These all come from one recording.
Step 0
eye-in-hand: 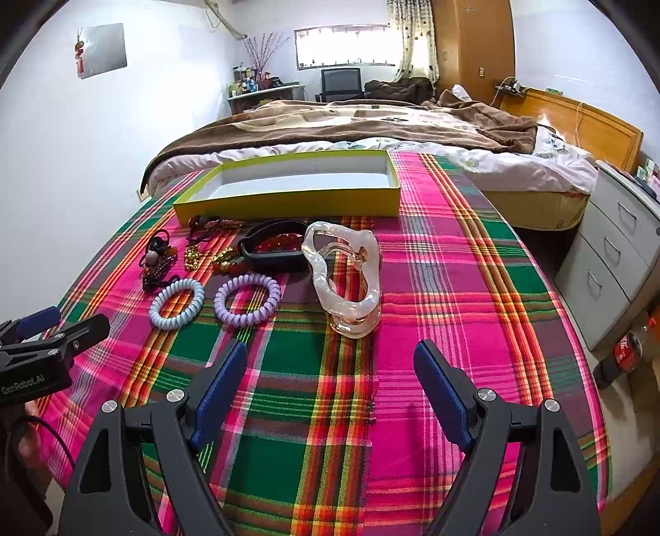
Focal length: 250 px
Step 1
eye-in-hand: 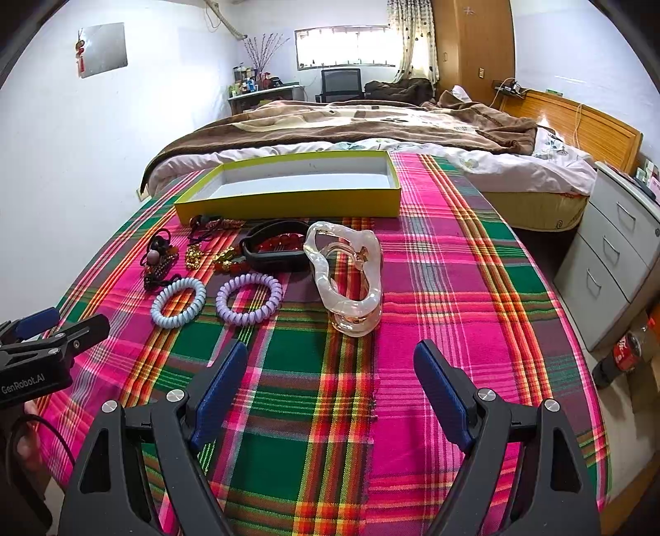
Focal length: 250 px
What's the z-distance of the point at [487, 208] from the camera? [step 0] 26.8 cm.
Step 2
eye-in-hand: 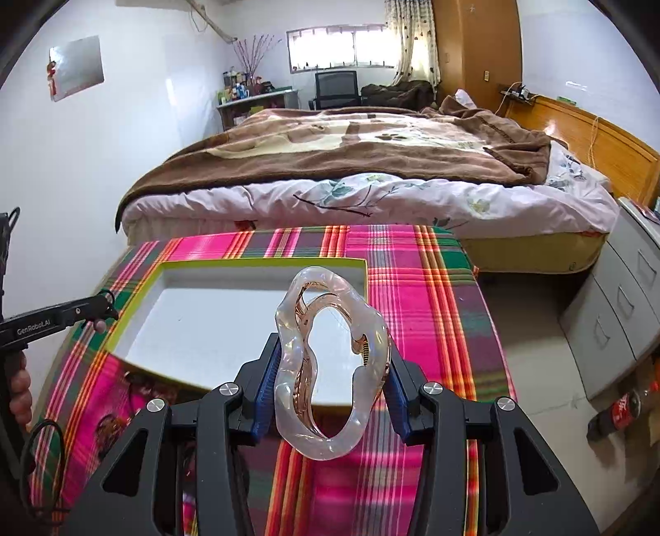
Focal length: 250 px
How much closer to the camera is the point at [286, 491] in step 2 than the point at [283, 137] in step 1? 63.2 cm.
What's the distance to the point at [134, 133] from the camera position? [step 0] 107.3 cm.
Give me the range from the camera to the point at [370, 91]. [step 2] 186.3 cm.
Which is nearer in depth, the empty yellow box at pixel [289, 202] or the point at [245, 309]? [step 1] The point at [245, 309].
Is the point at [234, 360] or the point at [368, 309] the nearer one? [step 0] The point at [234, 360].
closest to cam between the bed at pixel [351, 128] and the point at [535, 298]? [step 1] The point at [535, 298].
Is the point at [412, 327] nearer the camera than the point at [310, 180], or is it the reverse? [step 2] The point at [412, 327].
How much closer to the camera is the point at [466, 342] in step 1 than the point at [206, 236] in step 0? 10.3 cm.
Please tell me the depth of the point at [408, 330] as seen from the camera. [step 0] 15.8 cm.
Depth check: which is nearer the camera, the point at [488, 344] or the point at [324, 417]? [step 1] The point at [324, 417].
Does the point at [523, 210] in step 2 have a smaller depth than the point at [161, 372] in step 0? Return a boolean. False
